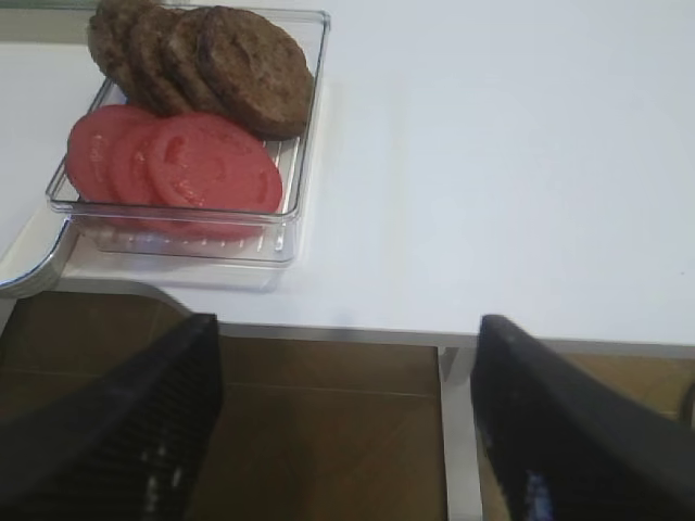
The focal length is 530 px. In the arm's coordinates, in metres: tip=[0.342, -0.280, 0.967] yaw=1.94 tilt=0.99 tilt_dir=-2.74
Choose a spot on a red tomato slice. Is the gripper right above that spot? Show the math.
Red tomato slice: pixel (92, 138)
Going straight down, the gripper lands at: (361, 484)
Error right in the picture ≈ -0.143 m
Error up in the picture ≈ 0.167 m
Picture right, in the arm's axes = (cos(yaw), sin(yaw)) = (cos(1.94), sin(1.94)) = (-0.361, 0.933)
Picture up, in the arm's axes = (-sin(yaw), cos(yaw)) = (-0.933, -0.361)
Move = error right * picture right + error up * picture up = -0.143 * (-0.361, 0.933) + 0.167 * (-0.933, -0.361) = (-0.104, -0.194) m
Goal = tip + move = (0.342, -0.280) + (-0.104, -0.194) = (0.238, -0.474) m
Length of the move = sqrt((-0.104)^2 + (-0.194)^2) = 0.220 m
Lined up (within 0.02 m)? 0.220 >= 0.02, so no
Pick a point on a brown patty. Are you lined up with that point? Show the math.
Brown patty: pixel (252, 62)
Going straight down, the gripper lands at: (361, 484)
Error right in the picture ≈ -0.066 m
Error up in the picture ≈ 0.245 m
Picture right, in the arm's axes = (cos(yaw), sin(yaw)) = (cos(1.94), sin(1.94)) = (-0.361, 0.933)
Picture up, in the arm's axes = (-sin(yaw), cos(yaw)) = (-0.933, -0.361)
Move = error right * picture right + error up * picture up = -0.066 * (-0.361, 0.933) + 0.245 * (-0.933, -0.361) = (-0.205, -0.150) m
Goal = tip + move = (0.342, -0.280) + (-0.205, -0.150) = (0.137, -0.430) m
Length of the move = sqrt((-0.205)^2 + (-0.150)^2) = 0.254 m
Lined up (within 0.02 m)? 0.254 >= 0.02, so no
